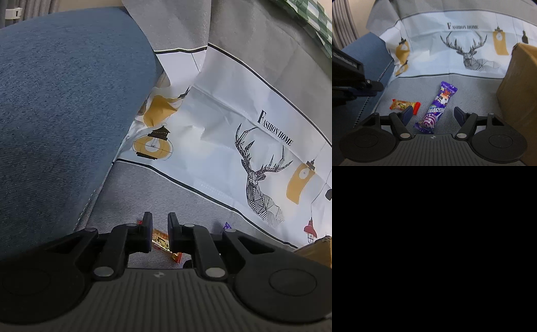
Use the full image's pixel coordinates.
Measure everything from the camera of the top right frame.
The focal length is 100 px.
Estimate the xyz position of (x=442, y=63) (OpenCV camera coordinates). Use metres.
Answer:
(0.027, -0.070, 0.297)

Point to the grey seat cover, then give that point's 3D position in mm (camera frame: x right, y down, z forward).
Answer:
(466, 92), at (73, 14, 202)

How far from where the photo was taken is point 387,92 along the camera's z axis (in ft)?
0.818

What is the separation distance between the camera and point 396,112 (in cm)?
19.5

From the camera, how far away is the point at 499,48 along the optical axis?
0.979ft

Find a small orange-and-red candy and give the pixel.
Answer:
(404, 105)

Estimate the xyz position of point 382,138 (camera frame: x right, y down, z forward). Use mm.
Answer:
(-33, 34, 49)

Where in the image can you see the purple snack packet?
[439,106]

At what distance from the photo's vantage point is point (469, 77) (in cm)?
22.9

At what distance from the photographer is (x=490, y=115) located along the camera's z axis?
0.081m

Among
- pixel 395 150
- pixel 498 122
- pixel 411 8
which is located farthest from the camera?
pixel 411 8

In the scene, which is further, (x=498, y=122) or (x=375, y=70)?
(x=375, y=70)

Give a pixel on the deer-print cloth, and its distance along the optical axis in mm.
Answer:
(460, 45), 333 mm

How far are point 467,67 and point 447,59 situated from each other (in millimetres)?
76

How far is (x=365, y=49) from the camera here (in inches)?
7.79

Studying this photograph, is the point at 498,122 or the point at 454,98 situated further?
the point at 454,98

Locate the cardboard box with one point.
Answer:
(518,89)

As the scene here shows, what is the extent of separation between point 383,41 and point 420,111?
25.2cm

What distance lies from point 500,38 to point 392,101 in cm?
44.8

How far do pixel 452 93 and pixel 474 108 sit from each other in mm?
56

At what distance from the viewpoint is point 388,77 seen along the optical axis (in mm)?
300

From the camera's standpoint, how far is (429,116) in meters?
0.156
